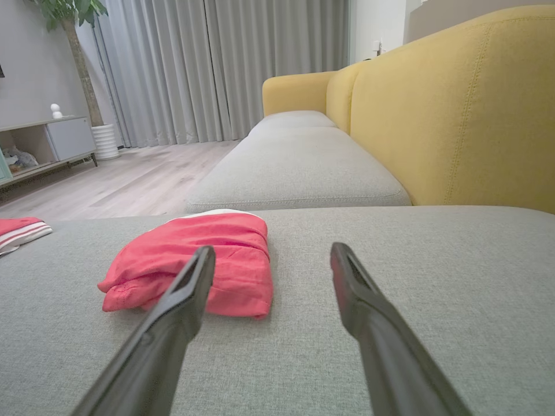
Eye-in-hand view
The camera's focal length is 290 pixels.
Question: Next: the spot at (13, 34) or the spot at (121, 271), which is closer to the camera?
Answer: the spot at (121, 271)

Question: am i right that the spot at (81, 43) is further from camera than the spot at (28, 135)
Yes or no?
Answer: yes

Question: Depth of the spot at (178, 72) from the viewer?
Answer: 359 centimetres

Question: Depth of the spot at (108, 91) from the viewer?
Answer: 366 centimetres

